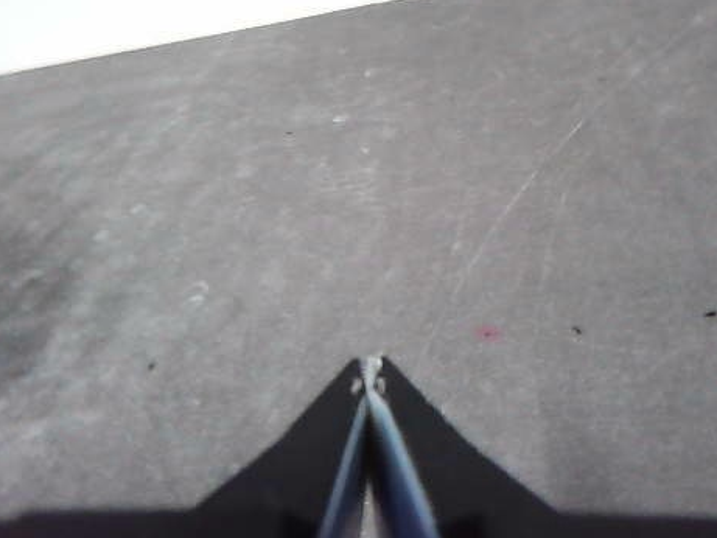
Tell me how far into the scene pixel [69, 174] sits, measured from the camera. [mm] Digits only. 535
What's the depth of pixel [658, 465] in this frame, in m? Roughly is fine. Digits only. 0.24
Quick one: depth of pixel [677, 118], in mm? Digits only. 407
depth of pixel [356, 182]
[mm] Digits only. 430
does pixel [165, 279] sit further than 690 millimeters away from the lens Nope
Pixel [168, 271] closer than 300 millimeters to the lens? Nope
